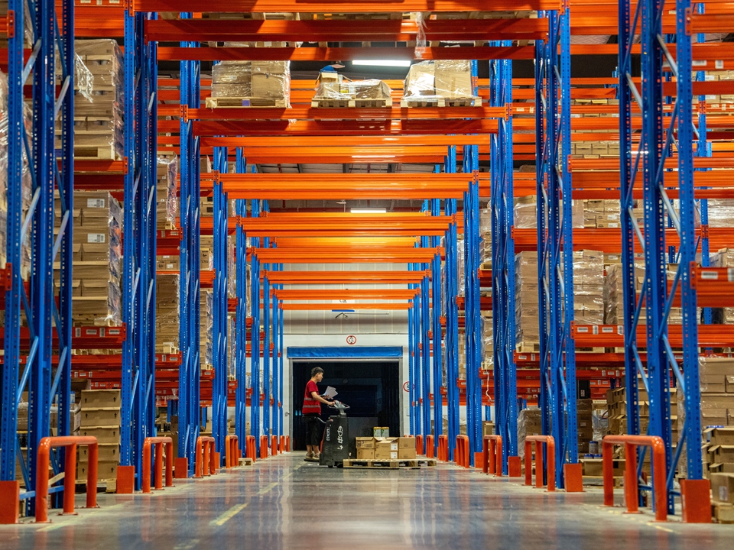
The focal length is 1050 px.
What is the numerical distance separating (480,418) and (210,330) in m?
5.26

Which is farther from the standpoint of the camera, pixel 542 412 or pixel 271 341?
pixel 271 341

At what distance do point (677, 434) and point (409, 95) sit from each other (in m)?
5.88

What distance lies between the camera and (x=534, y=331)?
14440 mm

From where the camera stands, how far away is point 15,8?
8.05 m

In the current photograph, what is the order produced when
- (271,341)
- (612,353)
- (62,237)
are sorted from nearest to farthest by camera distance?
(62,237) → (612,353) → (271,341)

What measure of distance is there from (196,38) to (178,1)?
0.86m

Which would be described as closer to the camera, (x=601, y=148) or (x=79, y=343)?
(x=79, y=343)

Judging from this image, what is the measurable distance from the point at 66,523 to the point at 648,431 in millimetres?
4743

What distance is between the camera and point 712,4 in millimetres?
10982

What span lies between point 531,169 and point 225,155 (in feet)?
25.1

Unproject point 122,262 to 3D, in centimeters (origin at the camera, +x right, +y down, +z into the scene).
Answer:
(-288, -15, 1234)

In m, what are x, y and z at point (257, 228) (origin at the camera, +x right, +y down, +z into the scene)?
(-2.33, -0.98, 22.35)

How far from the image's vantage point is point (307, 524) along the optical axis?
7.95 m

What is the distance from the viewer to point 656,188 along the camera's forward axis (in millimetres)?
8707

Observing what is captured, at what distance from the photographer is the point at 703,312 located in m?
15.9

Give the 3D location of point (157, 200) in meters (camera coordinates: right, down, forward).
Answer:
(-2.86, -1.02, 14.37)

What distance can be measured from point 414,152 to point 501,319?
408 centimetres

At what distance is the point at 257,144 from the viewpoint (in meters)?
18.4

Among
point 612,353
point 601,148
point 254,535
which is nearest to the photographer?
point 254,535

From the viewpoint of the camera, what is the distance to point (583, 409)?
16.5m

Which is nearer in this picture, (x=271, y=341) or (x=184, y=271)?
(x=184, y=271)

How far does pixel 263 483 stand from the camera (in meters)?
14.2
